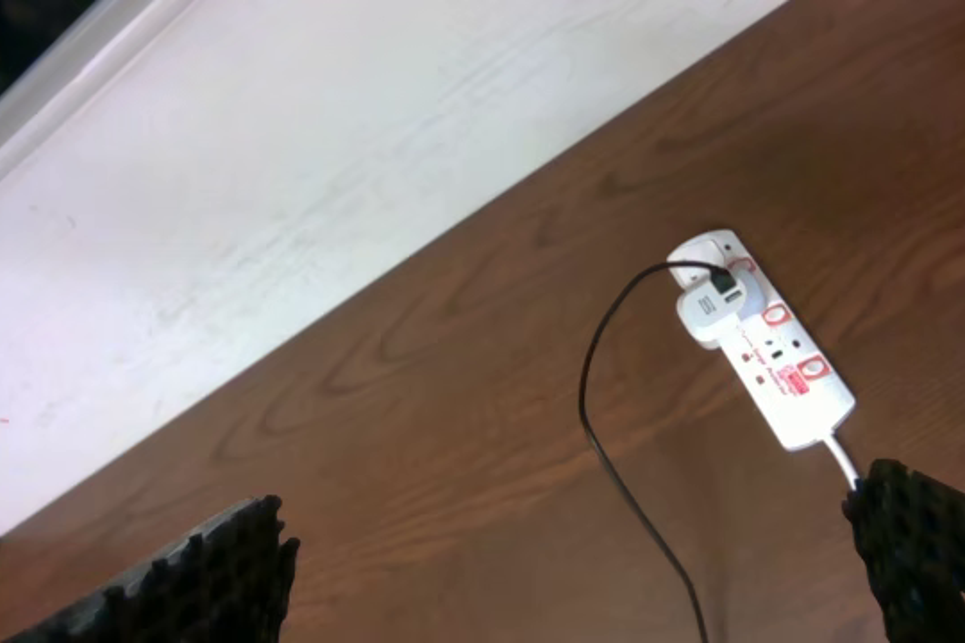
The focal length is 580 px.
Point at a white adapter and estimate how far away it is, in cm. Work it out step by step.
Pixel: (740, 320)
Endpoints: (741, 381), (806, 333)
Span in pixels = sqrt((806 - 741)^2 + (381 - 333)^2) = 81 px
Actual span ≈ 6.5 cm
Distance = focal length * actual span / span in pixels = 580 * 6.5 / 81 = 46.5 cm
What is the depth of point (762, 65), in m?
0.604
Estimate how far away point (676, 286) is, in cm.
56.0
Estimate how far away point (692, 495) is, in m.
0.489
